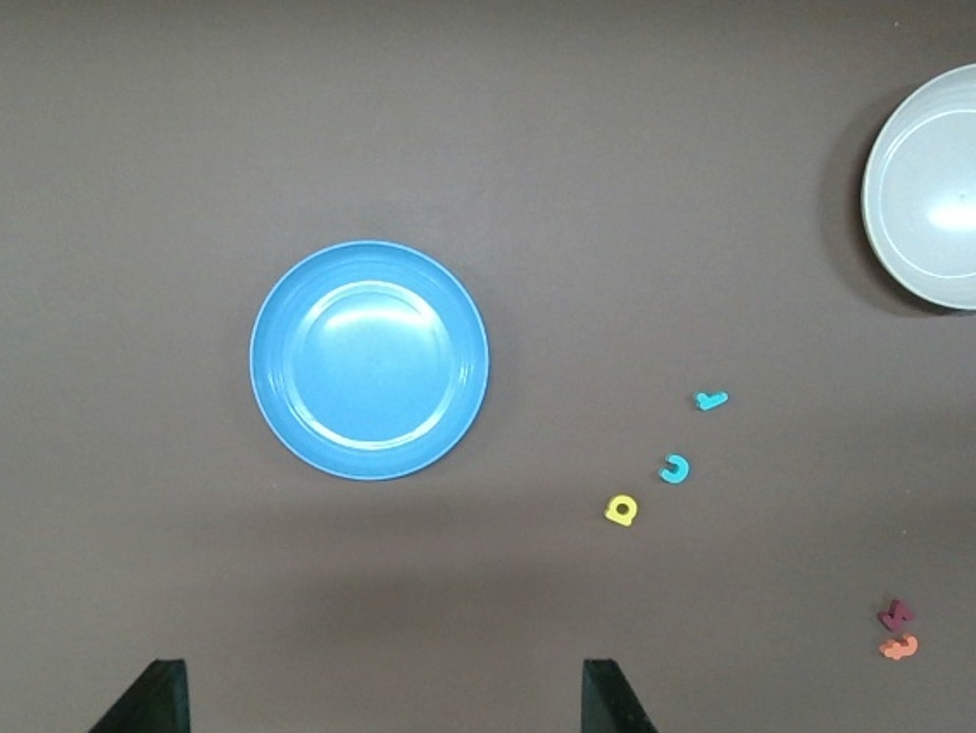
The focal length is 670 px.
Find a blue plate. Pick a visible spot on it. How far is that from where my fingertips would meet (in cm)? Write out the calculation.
Where the fingertips would meet: at (387, 674), depth: about 16.4 cm
Blue plate: at (368, 337), depth: about 56.9 cm
Forward = object depth - fingertip depth = 56.9 - 16.4 = 40.5 cm
Right of the fingertips: about -4.2 cm
Down from the fingertips: about -13.4 cm
Distance = sqrt(forward^2 + right^2 + down^2) = sqrt(40.5^2 + (-4.2)^2 + (-13.4)^2) = 42.9 cm
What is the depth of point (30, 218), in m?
0.56
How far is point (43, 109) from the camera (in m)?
0.55
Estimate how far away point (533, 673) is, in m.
0.61
